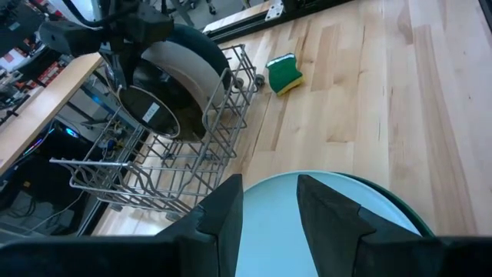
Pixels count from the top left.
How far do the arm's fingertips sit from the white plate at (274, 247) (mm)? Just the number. 239
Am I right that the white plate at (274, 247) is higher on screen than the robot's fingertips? no
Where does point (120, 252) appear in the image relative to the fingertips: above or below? below
